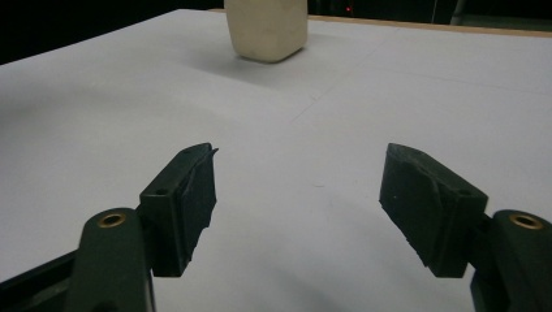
> What's the spatial distance between the surface at [225, 199] and the surface at [82, 118], in inches?
8.1
> Along the viewing direction, how far away is the surface at [82, 118], in inches?
11.2
> From the camera's point of view, which is nearer: the surface at [516, 186] or the surface at [211, 21]?
surface at [516, 186]
> distance camera the surface at [225, 199]
(Unit: inches)
7.1
> Depth reading at the surface at [245, 92], in inches?
11.5
> Give an estimate of the distance between the surface at [181, 228] and the surface at [211, 21]. (Unit: inches)
21.7
> Which is the more distant of the surface at [181, 228] and the surface at [91, 120]?
surface at [91, 120]
> If you stretched a string from the surface at [245, 92] straight to the surface at [91, 120], how long would it be, in inches?
6.1
